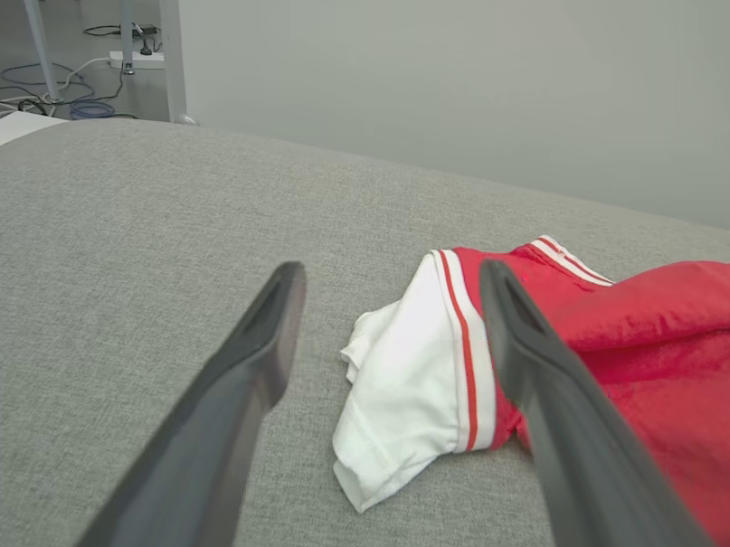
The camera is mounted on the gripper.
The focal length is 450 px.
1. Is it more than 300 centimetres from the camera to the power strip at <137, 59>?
nope
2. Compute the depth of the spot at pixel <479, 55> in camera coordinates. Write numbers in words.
fifty-seven centimetres
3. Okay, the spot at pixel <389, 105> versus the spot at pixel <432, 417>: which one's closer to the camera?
the spot at pixel <432, 417>
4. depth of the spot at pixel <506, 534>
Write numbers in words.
nineteen centimetres
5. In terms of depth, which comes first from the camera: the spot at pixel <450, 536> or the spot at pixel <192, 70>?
the spot at pixel <450, 536>
